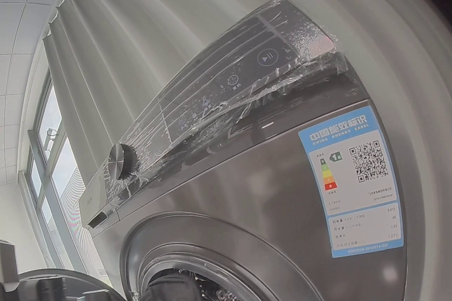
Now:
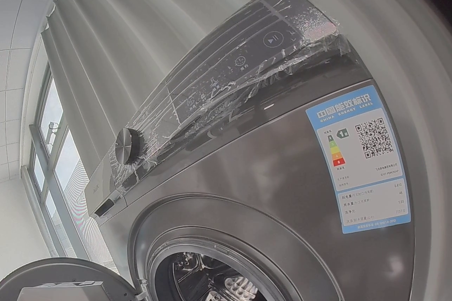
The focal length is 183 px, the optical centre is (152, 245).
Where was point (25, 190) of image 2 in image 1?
[22, 195]
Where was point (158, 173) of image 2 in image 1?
[150, 189]
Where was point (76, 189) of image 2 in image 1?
[72, 196]
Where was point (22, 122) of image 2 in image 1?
[21, 127]
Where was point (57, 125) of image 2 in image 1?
[56, 132]
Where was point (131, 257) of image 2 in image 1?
[123, 270]
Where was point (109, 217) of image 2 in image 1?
[102, 230]
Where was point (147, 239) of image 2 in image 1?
[138, 253]
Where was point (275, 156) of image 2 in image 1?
[266, 179]
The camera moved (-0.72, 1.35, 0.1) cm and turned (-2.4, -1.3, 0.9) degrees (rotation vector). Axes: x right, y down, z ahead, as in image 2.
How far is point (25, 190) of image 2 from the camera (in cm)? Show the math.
In image 1: (22, 195)
Lens distortion: too large to triangulate
Depth ~ 335.8 cm
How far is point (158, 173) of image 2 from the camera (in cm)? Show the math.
In image 1: (150, 189)
Lens distortion: small
Corrected for the turn = (150, 189) rotated by (2.4, 1.3, -0.9) degrees = (153, 181)
Disparity in y = 181 - 173 = 8 px, too small to triangulate
Depth ~ 25.0 cm
